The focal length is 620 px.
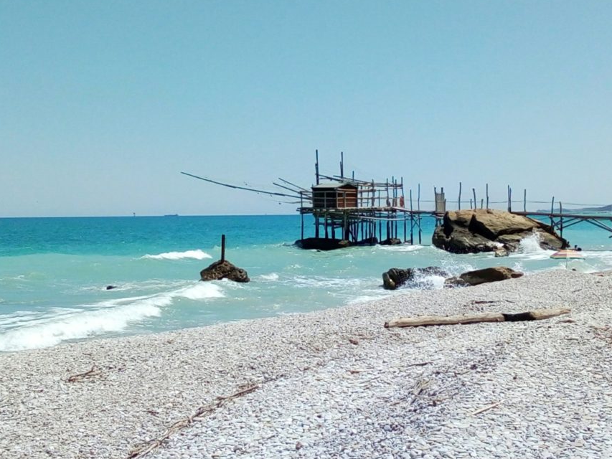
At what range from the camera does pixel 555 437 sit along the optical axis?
18.1 feet

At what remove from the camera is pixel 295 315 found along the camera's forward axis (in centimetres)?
1520

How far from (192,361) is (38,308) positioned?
13.0m

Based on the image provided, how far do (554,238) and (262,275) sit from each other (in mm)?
21772

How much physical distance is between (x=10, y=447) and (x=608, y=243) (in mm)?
61169

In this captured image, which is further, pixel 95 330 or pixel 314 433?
pixel 95 330

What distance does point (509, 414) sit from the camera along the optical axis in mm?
5998

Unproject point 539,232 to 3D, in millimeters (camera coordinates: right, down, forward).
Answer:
(15719, 170, 42041)

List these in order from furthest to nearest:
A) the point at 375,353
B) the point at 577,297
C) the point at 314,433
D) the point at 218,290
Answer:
1. the point at 218,290
2. the point at 577,297
3. the point at 375,353
4. the point at 314,433

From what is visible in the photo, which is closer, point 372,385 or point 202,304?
point 372,385

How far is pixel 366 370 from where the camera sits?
8345 millimetres

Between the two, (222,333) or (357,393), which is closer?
(357,393)

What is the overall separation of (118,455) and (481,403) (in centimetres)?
375

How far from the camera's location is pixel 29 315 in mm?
18782

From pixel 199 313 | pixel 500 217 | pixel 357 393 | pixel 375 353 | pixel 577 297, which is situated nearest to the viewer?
pixel 357 393

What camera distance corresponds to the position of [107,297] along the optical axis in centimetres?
2314

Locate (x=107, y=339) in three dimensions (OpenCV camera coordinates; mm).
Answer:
(-4237, 2357, 13219)

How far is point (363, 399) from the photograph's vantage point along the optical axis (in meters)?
7.18

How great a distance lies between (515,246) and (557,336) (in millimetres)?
32832

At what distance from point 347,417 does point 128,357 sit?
195 inches

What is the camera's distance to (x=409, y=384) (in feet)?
24.7

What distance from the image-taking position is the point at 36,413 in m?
7.70

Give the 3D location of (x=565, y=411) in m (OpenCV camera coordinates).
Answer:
(2.51, 1.76, 6.05)
